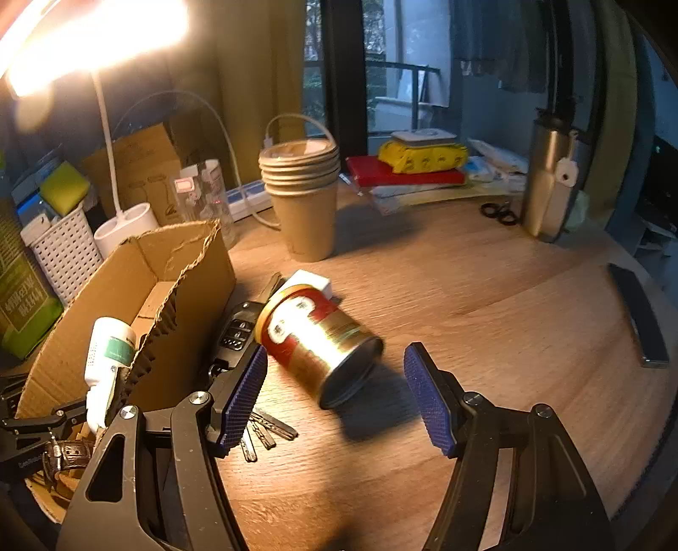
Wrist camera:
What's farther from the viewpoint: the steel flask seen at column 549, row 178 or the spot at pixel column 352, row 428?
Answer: The steel flask seen at column 549, row 178
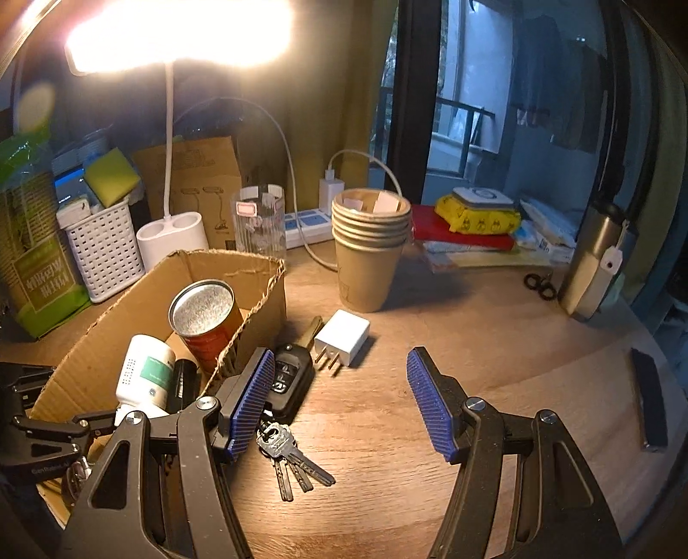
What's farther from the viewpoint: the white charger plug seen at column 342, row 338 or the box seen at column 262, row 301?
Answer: The white charger plug
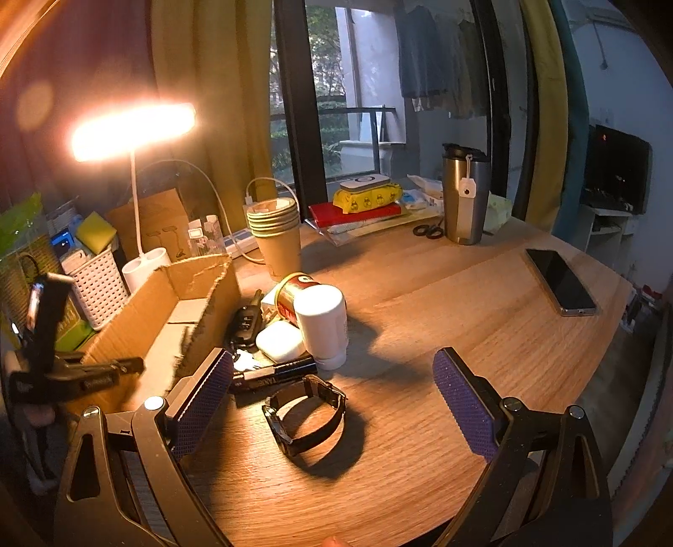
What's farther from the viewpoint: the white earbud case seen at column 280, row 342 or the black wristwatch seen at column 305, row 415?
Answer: The white earbud case
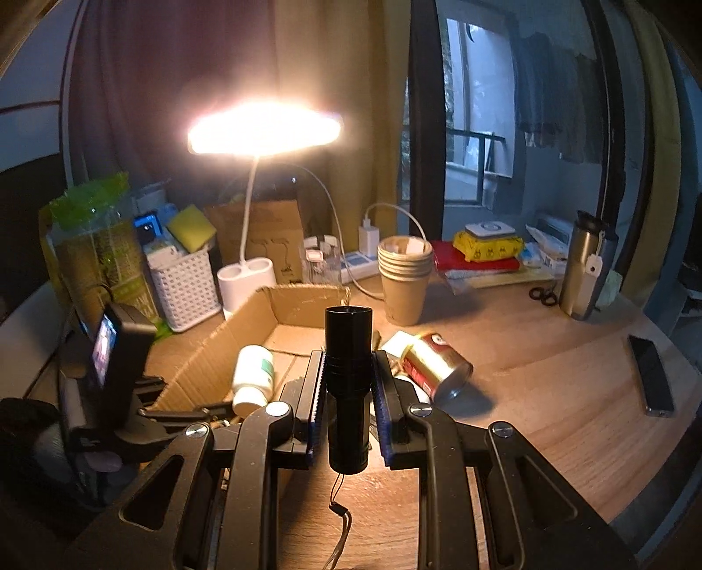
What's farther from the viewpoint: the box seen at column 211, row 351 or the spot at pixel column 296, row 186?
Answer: The spot at pixel column 296, row 186
